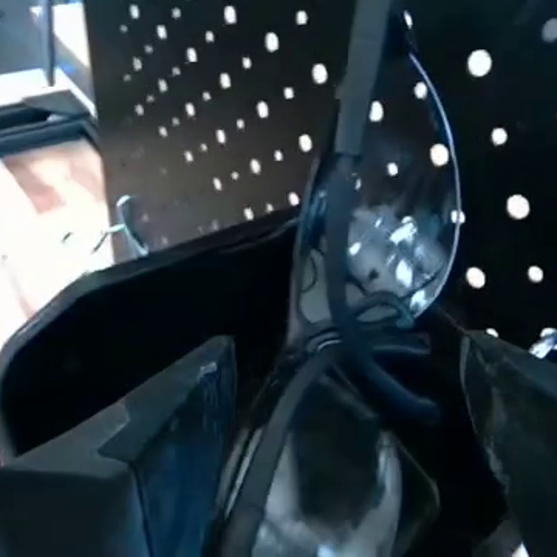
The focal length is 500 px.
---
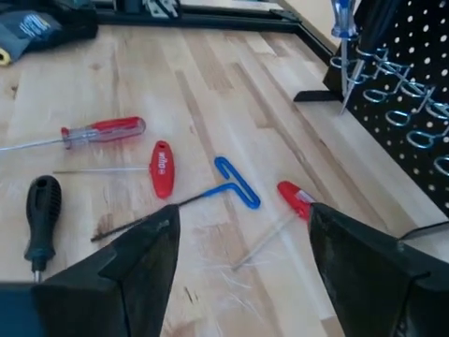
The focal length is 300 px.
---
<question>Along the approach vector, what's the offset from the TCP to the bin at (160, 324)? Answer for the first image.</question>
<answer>2.7 cm.</answer>
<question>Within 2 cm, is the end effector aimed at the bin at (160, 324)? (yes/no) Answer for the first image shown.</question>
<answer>No.</answer>
